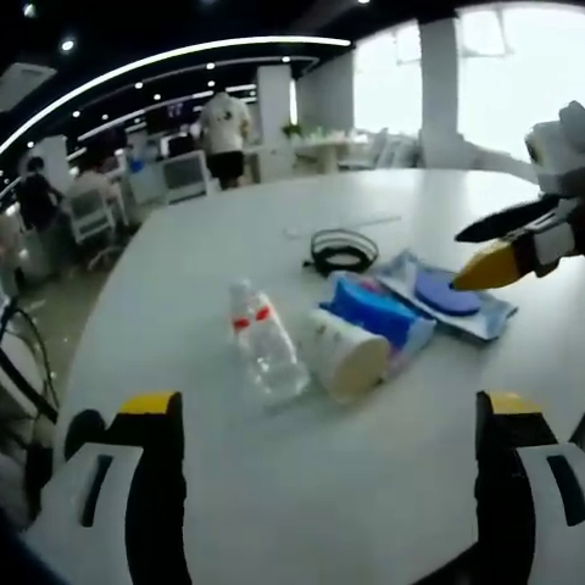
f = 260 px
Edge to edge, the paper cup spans 60 millimeters.
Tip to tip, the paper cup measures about 88 millimeters.
